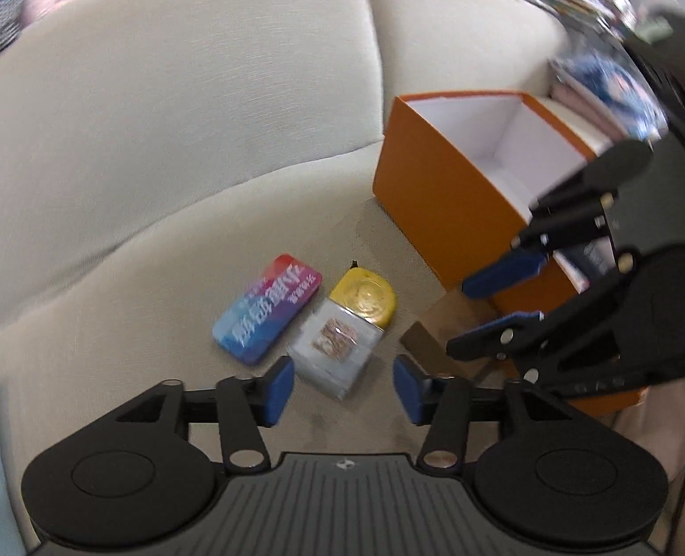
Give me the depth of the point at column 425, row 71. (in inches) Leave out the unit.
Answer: 17.0
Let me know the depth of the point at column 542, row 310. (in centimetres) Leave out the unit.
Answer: 17.8
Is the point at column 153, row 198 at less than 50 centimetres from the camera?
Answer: yep
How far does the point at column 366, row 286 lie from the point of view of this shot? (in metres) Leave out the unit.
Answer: 0.241
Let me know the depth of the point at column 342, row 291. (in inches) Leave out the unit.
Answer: 9.3
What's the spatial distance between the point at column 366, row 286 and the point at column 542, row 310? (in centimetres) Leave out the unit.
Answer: 12.6
